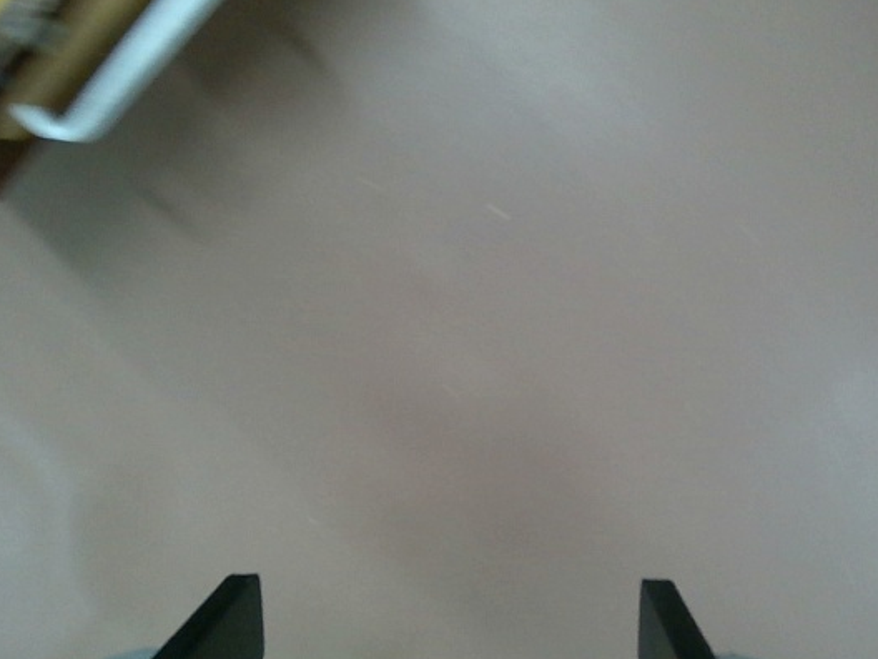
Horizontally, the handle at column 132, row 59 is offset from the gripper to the left.
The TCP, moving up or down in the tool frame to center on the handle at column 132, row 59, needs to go 20.6cm up.
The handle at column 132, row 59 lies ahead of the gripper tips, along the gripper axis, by 22.3cm.
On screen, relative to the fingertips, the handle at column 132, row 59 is higher.
